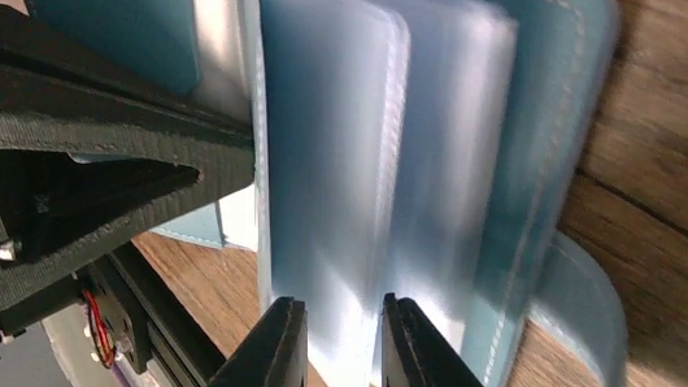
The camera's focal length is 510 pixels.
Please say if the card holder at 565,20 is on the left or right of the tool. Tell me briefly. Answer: Confirmed: right.
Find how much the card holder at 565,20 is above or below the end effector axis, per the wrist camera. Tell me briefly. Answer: 5.7 cm up.
